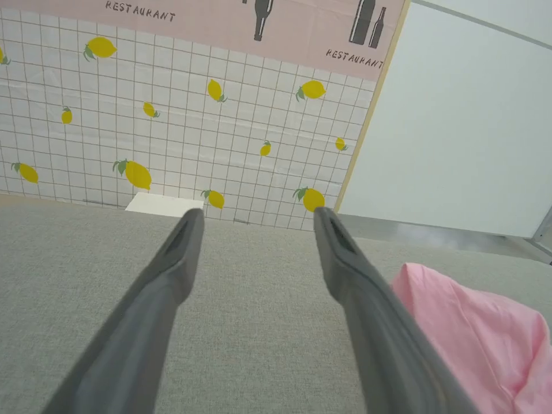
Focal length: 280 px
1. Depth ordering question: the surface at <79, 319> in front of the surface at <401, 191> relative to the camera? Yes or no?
yes
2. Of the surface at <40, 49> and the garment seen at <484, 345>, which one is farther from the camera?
the surface at <40, 49>
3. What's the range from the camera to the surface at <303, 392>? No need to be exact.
about 22 cm
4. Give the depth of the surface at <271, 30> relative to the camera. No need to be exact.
about 73 cm
